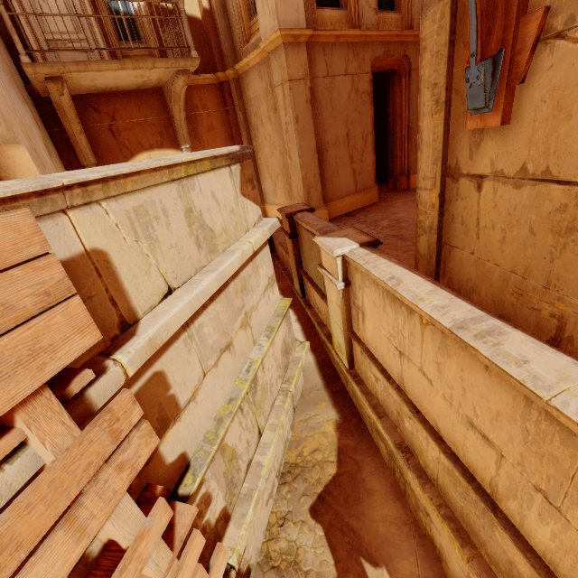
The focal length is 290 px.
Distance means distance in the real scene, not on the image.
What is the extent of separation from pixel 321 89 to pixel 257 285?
6.83m

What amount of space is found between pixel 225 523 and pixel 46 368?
2.44 metres

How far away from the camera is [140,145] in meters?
8.53

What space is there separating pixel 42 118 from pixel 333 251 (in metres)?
8.68

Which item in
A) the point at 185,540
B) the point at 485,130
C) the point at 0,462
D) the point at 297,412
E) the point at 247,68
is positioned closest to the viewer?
the point at 0,462

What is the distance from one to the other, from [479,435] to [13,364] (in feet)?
8.12

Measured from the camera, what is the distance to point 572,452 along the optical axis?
1298mm

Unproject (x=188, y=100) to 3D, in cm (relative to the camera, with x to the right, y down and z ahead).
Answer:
(-309, -578, 888)

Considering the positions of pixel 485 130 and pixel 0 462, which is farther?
pixel 485 130

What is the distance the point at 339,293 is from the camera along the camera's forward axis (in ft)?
11.8

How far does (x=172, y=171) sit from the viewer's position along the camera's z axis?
215cm

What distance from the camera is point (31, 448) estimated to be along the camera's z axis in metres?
1.15

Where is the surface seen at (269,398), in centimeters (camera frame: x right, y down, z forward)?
(-25, 140, 370)

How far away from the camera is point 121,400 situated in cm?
140

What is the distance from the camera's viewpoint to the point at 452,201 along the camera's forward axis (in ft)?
8.01

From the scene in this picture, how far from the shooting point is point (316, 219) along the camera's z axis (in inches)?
185

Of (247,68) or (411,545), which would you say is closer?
(411,545)

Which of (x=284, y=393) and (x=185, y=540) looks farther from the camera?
(x=284, y=393)

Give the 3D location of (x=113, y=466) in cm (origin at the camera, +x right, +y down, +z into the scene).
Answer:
(-82, 83, 135)

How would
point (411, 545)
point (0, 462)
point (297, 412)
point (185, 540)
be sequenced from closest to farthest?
point (0, 462)
point (185, 540)
point (411, 545)
point (297, 412)

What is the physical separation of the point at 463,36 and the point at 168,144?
29.4ft

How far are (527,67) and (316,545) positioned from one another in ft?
15.0

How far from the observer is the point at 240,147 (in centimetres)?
318
